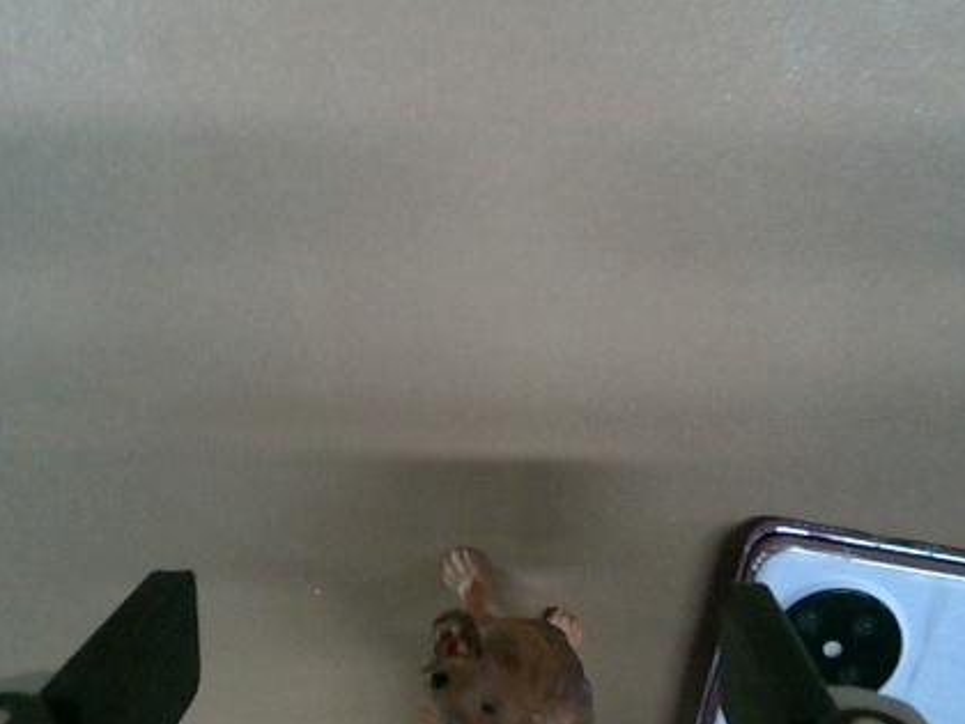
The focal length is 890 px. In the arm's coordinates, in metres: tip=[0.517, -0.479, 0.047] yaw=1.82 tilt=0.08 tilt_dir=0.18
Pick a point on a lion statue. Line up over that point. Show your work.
Lion statue: pixel (506, 713)
Where the gripper would land: (461, 633)
Error right in the picture ≈ 0.009 m
Error up in the picture ≈ -0.009 m
Picture right, in the arm's axes = (cos(yaw), sin(yaw)) = (cos(1.82), sin(1.82)) = (-0.247, 0.969)
Picture up, in the arm's axes = (-sin(yaw), cos(yaw)) = (-0.969, -0.247)
Move = error right × picture right + error up × picture up = 0.009 × (-0.247, 0.969) + (-0.009) × (-0.969, -0.247) = (0.006, 0.011) m
New position = tip + move = (0.517, -0.479) + (0.006, 0.011) = (0.523, -0.468) m
Distance to move = √(0.006² + 0.011²) = 0.013 m
Lined up before moving (within 0.02 m)? 0.013 < 0.02, so yes
